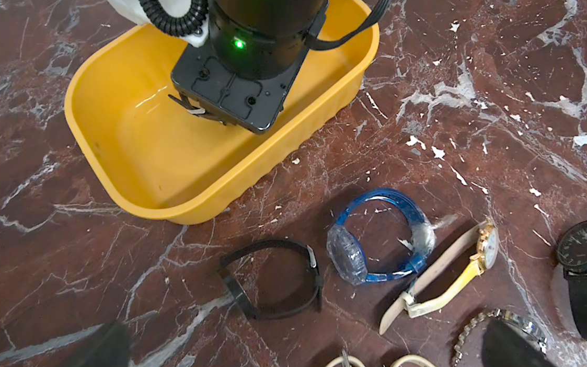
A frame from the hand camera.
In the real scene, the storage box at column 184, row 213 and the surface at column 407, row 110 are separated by 0.216 metres, point to point.
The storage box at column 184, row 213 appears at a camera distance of 0.240 metres.
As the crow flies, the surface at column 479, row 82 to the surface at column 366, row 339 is 0.243 metres.
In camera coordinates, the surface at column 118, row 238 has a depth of 0.308 metres.
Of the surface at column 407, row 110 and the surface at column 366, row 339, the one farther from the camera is the surface at column 407, row 110.
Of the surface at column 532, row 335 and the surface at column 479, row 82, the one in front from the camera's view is the surface at column 532, row 335.
